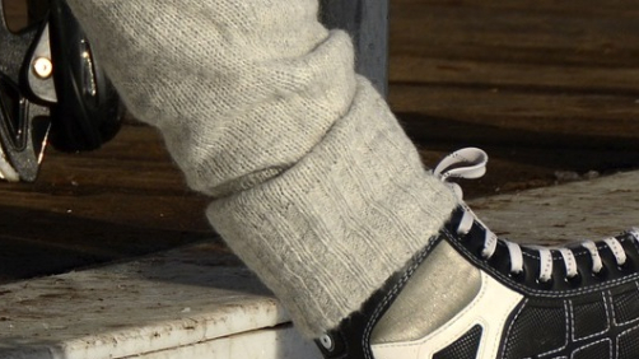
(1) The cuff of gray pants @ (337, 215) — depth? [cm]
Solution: 165.2 centimeters
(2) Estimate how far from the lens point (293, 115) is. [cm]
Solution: 162.3 centimeters
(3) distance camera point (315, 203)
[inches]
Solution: 64.8 inches
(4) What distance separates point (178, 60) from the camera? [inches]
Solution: 63.3 inches
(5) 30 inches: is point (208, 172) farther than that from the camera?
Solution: yes
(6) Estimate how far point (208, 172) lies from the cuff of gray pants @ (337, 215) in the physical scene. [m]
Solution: 0.088 meters
